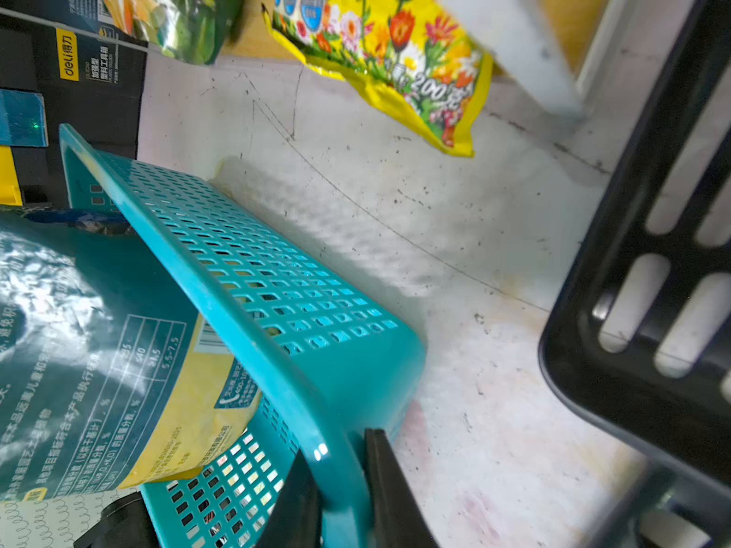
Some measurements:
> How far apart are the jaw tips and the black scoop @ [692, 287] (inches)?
4.7 in
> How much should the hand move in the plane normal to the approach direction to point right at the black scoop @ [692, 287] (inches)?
right: 4.3 in, up: 1.6 in
